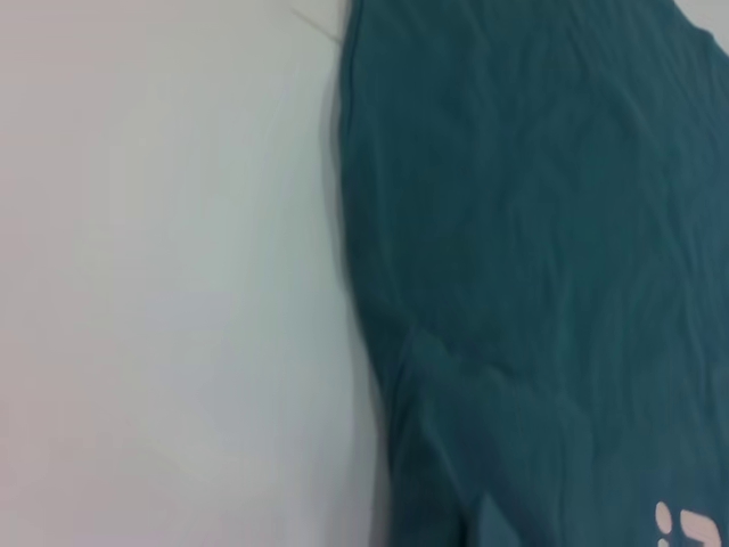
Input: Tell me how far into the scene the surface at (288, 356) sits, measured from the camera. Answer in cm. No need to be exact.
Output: 23 cm
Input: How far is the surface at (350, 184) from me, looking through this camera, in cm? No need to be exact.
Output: 27 cm
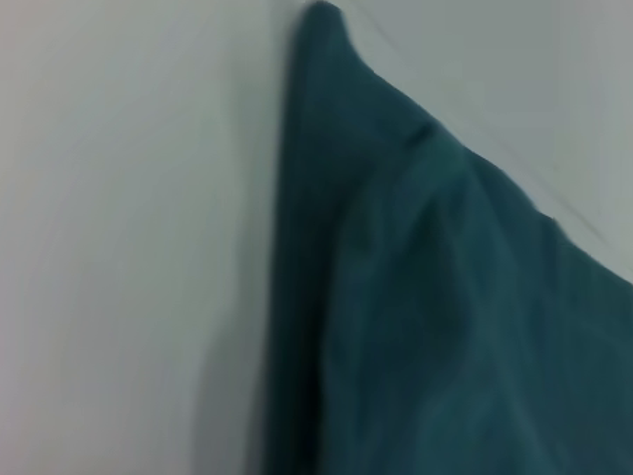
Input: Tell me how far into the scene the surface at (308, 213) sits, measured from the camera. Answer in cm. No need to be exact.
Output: 29 cm
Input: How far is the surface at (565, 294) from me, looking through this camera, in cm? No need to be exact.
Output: 42 cm
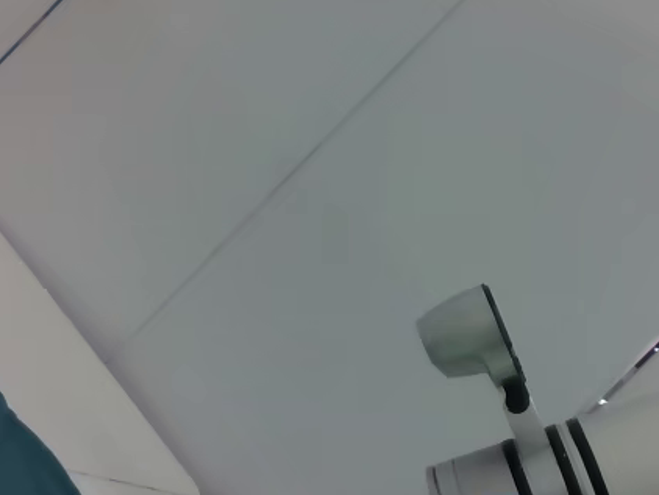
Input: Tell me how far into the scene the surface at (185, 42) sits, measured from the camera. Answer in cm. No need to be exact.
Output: 105 cm
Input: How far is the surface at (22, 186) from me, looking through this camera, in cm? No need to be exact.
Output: 107 cm
